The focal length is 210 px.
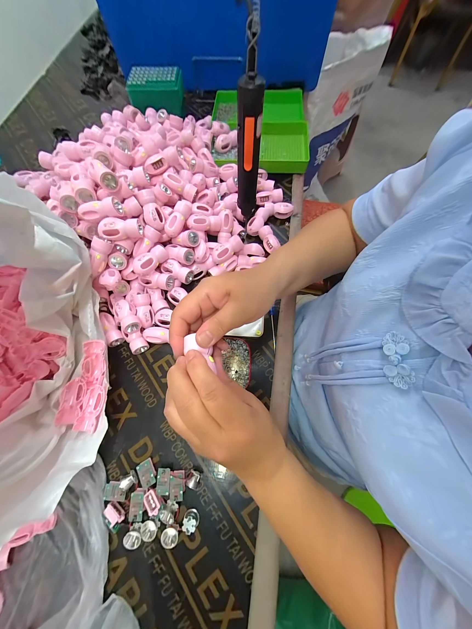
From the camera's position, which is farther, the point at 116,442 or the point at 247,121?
the point at 116,442

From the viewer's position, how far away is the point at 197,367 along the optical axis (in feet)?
0.599

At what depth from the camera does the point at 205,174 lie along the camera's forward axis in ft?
1.561

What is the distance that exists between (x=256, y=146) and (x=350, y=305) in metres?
0.252

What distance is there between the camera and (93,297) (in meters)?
0.369

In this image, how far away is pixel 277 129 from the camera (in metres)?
0.574

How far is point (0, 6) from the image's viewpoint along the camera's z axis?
0.906 meters

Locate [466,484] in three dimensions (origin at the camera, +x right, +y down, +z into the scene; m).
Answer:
(0.158, 0.117, 0.144)

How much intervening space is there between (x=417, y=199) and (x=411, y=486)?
257 mm

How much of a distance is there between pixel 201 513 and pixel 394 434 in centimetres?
30.1

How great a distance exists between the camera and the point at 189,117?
1.845 ft

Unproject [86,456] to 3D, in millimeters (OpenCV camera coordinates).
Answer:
(-210, 201, 295)

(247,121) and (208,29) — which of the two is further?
(208,29)

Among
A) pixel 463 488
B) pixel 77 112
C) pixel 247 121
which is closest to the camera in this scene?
pixel 463 488

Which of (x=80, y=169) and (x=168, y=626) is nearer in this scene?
(x=168, y=626)

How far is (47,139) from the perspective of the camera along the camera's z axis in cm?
63.6

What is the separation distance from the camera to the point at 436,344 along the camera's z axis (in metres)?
0.170

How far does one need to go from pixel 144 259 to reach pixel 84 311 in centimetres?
13.4

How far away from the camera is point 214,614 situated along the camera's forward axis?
276 mm

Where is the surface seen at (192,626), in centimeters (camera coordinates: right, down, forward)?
(-5.7, 40.7, 27.3)

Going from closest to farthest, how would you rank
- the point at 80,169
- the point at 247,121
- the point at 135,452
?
the point at 247,121 < the point at 135,452 < the point at 80,169

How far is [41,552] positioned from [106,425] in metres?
0.191

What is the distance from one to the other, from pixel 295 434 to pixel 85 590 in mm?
346
